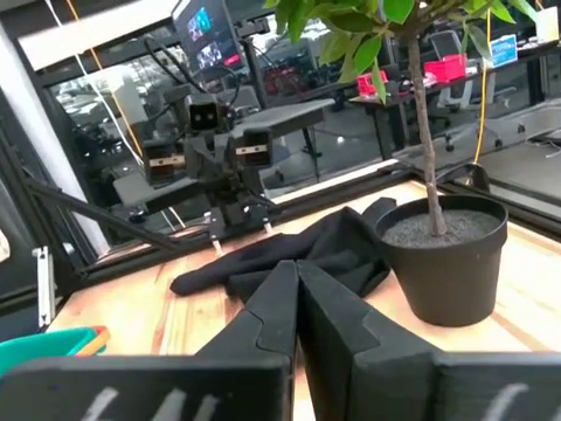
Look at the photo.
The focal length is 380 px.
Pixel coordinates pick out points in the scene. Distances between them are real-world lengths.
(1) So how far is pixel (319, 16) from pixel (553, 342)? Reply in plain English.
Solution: Pixel (319, 16) and pixel (553, 342) are 32.8 cm apart.
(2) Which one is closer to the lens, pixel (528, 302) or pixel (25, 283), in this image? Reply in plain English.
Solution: In the depth comparison of pixel (528, 302) and pixel (25, 283), the closer one is pixel (528, 302).
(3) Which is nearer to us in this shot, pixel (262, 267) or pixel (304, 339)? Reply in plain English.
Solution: Comparing pixel (262, 267) and pixel (304, 339), the smaller distance from the camera belongs to pixel (304, 339).
